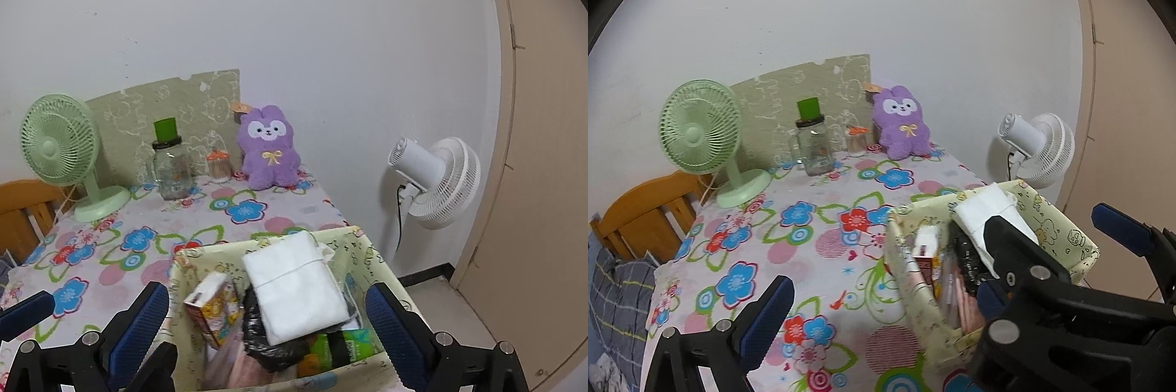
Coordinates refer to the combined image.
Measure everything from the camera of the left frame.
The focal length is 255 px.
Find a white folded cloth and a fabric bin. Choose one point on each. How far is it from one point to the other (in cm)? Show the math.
White folded cloth: pixel (297, 286), depth: about 20.5 cm
Fabric bin: pixel (277, 389), depth: about 12.4 cm
Gap in the image plane: about 4.8 cm
Depth gap = 20.5 - 12.4 = 8.1 cm
Distance = sqrt(gap in the image plane^2 + depth gap^2) = sqrt(4.8^2 + 8.1^2) = 9.4 cm
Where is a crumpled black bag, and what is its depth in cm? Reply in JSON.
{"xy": [264, 346], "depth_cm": 19.0}
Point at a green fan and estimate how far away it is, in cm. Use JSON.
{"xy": [62, 154], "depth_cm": 39.2}
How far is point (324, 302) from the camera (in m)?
0.195
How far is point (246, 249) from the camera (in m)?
0.251
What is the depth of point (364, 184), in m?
0.795
